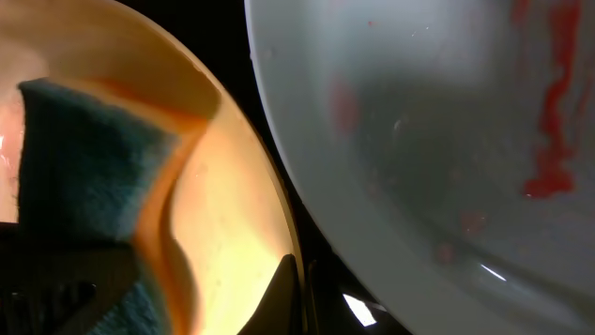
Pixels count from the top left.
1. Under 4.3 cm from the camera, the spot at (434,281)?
Nope.
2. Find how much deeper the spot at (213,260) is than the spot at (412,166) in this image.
Around 3.0 cm deeper.
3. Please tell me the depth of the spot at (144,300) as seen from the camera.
11.0 cm or so.
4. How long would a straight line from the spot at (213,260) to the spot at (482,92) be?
Approximately 9.8 cm.
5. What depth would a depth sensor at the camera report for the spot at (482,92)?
Somewhere near 7.2 cm.
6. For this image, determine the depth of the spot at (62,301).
It's 8.1 cm away.
